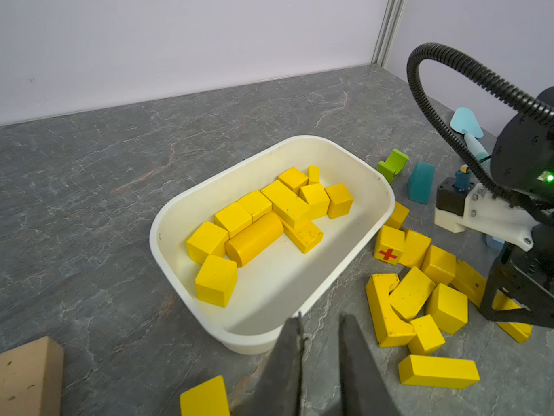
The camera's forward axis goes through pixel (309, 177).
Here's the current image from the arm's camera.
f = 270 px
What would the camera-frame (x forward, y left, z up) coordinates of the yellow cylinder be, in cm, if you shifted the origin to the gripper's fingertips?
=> (20.6, 5.9, -0.8)
